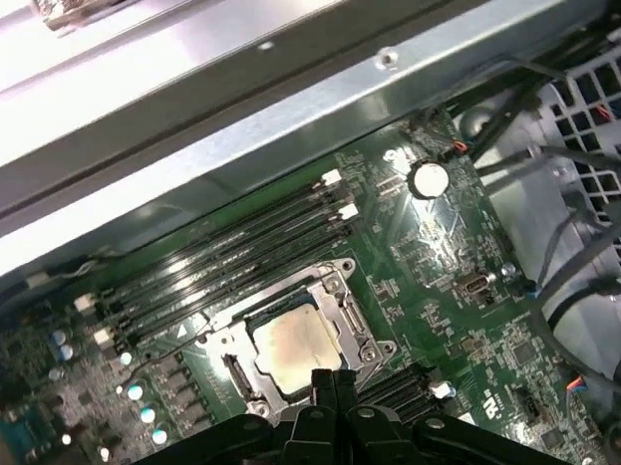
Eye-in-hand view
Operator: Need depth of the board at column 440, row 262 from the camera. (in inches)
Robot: 9.4 in, roughly.
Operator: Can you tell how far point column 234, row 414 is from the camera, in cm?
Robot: The depth is 22.8 cm.
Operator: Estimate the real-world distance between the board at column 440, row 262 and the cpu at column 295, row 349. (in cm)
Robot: Approximately 10.0 cm.
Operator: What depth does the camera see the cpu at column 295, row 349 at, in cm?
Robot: Approximately 22.3 cm.
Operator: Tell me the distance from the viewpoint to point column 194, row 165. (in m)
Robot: It's about 0.080 m away.
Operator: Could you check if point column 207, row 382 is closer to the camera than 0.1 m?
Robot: no
